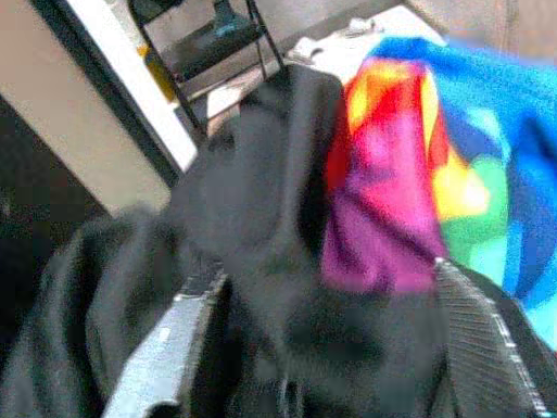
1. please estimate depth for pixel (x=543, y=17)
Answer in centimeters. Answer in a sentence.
The distance between the lens and pixel (x=543, y=17) is 99.2 centimeters.
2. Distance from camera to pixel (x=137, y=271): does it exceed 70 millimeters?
yes
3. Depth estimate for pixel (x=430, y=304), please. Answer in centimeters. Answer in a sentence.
Along the camera's viewing axis, pixel (x=430, y=304) is 9.6 centimeters out.
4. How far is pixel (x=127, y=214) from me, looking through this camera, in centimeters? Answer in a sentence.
The estimated depth of pixel (x=127, y=214) from the camera is 13.1 centimeters.
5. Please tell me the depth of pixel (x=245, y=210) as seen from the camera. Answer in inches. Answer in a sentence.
Relative to the camera, pixel (x=245, y=210) sits at a depth of 4.2 inches.
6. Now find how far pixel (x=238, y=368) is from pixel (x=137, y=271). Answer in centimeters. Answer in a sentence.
The actual distance between pixel (x=137, y=271) and pixel (x=238, y=368) is close to 3.9 centimeters.
